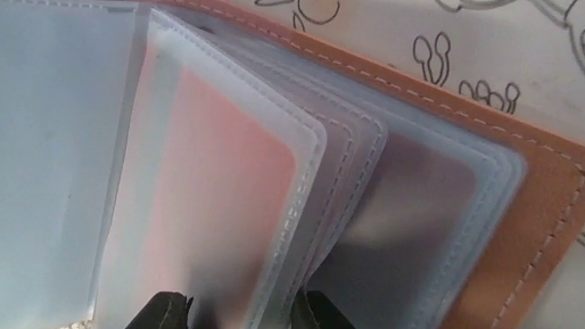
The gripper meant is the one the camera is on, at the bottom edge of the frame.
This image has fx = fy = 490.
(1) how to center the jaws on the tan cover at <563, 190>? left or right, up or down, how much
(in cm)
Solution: Depth aside, aligning with the tan cover at <563, 190> needs a move of 5.1 cm to the right and 3.1 cm up.
